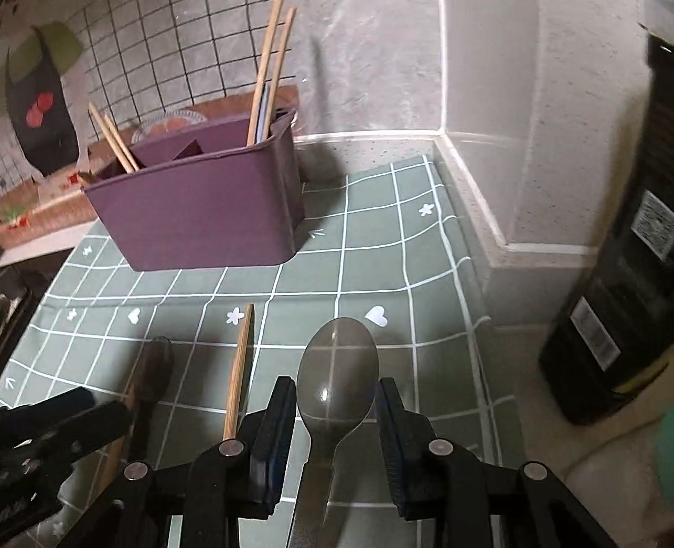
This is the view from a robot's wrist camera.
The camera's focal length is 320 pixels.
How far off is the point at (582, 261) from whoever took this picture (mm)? 158
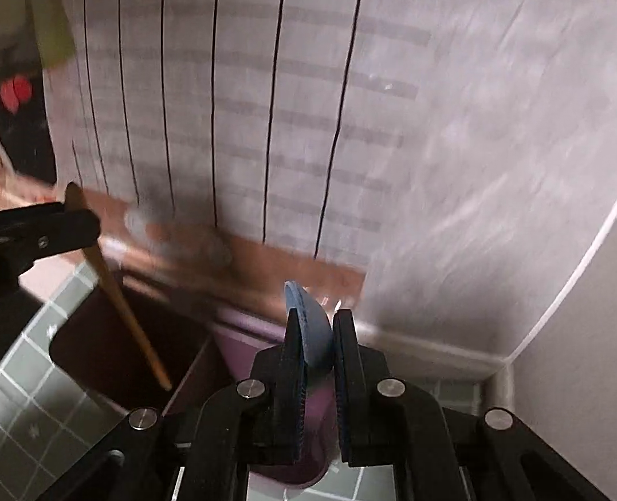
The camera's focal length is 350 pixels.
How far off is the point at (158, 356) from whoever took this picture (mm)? 259
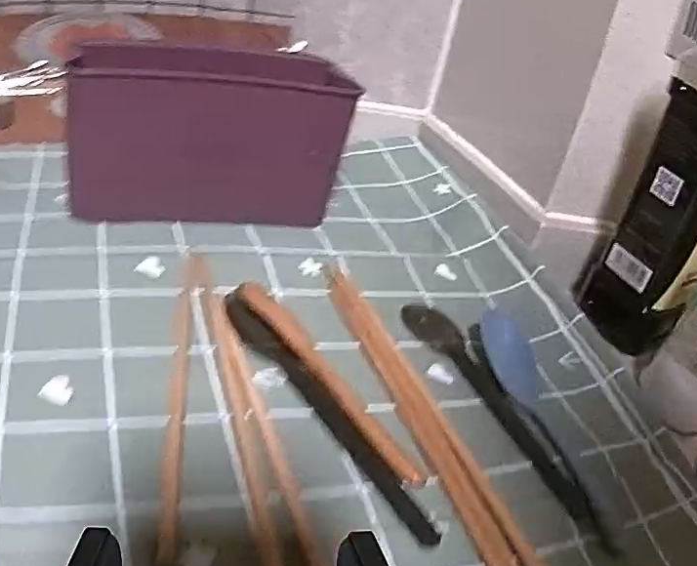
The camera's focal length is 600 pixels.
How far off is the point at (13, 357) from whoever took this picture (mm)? 251
